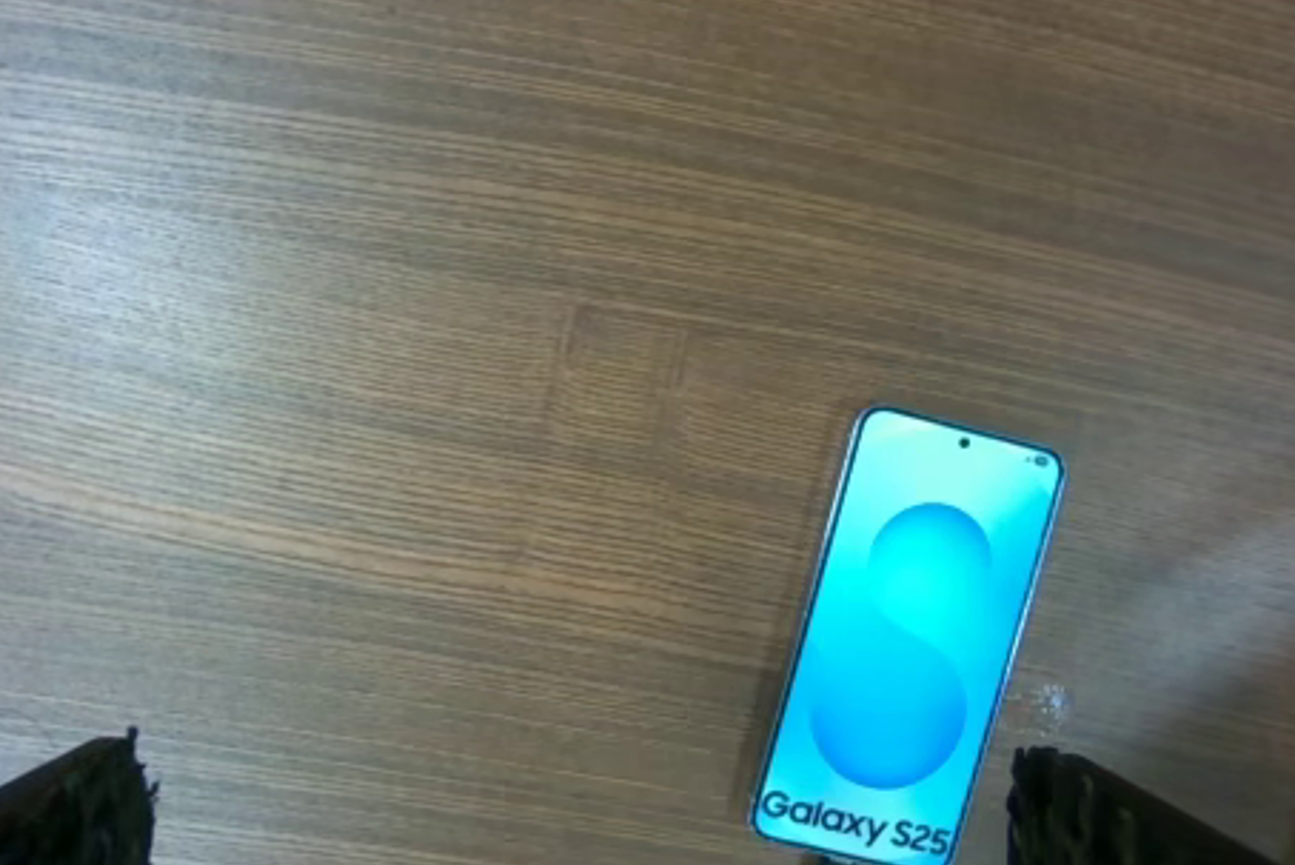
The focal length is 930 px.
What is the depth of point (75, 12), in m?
0.281
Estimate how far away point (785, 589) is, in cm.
30.5
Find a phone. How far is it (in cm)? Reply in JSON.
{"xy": [948, 489], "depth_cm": 29.6}
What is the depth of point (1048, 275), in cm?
30.2
